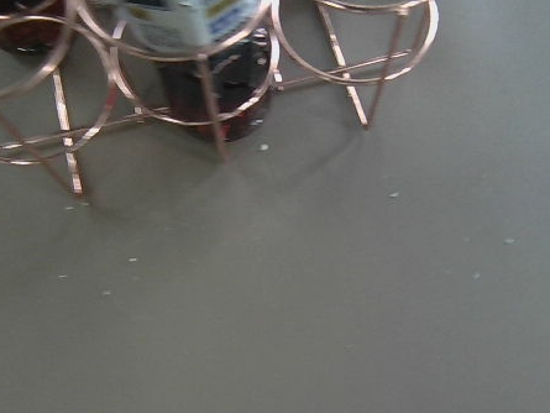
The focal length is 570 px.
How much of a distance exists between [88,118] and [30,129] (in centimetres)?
3.6

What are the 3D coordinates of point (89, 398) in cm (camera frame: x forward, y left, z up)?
(30.5, 10.0, -10.4)

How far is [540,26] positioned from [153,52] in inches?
10.40

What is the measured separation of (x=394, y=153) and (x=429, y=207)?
0.126 feet

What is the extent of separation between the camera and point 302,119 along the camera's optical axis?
14.11 inches

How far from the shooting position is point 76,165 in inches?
13.62

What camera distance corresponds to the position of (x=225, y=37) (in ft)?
0.794

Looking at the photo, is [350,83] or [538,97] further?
[538,97]

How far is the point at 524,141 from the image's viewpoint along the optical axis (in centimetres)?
35.4

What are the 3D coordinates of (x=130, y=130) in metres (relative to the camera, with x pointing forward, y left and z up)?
(0.356, 0.089, 0.047)

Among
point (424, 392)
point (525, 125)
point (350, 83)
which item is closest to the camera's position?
point (424, 392)

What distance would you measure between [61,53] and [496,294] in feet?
0.839

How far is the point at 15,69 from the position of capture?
369mm

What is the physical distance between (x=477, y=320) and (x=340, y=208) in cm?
9.9

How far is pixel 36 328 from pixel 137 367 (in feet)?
0.204

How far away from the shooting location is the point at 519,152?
351 mm

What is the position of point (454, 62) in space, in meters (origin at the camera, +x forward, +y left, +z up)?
(0.371, -0.114, 0.091)

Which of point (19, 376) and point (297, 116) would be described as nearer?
point (19, 376)

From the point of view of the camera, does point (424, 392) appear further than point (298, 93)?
No

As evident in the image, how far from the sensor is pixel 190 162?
0.349 meters

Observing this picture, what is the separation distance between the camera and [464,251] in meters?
0.332

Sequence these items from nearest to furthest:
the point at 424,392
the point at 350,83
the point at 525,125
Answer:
the point at 424,392, the point at 350,83, the point at 525,125

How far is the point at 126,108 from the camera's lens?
36.0cm
